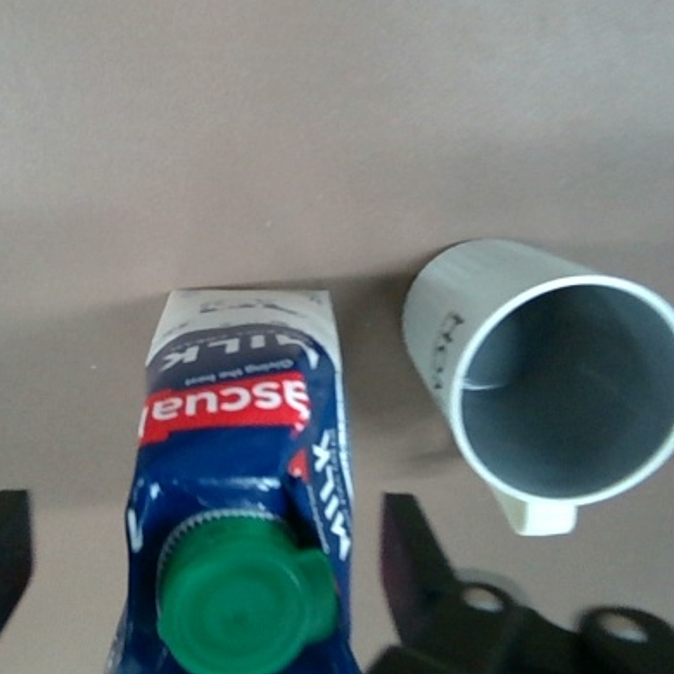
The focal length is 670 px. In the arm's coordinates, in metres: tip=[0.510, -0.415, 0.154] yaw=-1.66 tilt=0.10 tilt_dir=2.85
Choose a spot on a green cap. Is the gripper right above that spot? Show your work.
Green cap: pixel (246, 610)
Where the gripper would land: (205, 538)
Error right in the image ≈ 0.011 m
Error up in the image ≈ 0.008 m (as if seen from straight overhead; perspective puts the point's pixel below the landing spot)
Image right, in the arm's axes = (cos(yaw), sin(yaw)) = (cos(-1.66), sin(-1.66)) = (-0.089, -0.996)
Image up, in the arm's axes = (-sin(yaw), cos(yaw)) = (0.996, -0.089)
Move = error right × image right + error up × image up = 0.011 × (-0.089, -0.996) + 0.008 × (0.996, -0.089) = (0.007, -0.012) m
Goal = tip + move = (0.510, -0.415) + (0.007, -0.012) = (0.517, -0.427) m
Length of the move = √(0.007² + (-0.012)²) = 0.014 m
Lined up (within 0.02 m)? 0.014 < 0.02, so yes
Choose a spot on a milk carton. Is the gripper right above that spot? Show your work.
Milk carton: pixel (237, 510)
Where the gripper would land: (205, 538)
Error right in the image ≈ 0.010 m
Error up in the image ≈ 0.023 m
Image right, in the arm's axes = (cos(yaw), sin(yaw)) = (cos(-1.66), sin(-1.66)) = (-0.089, -0.996)
Image up, in the arm's axes = (-sin(yaw), cos(yaw)) = (0.996, -0.089)
Move = error right × image right + error up × image up = 0.010 × (-0.089, -0.996) + 0.023 × (0.996, -0.089) = (0.022, -0.012) m
Goal = tip + move = (0.510, -0.415) + (0.022, -0.012) = (0.532, -0.427) m
Length of the move = √(0.022² + (-0.012)²) = 0.025 m
Lined up (within 0.02 m)? 0.025 ≥ 0.02, so no
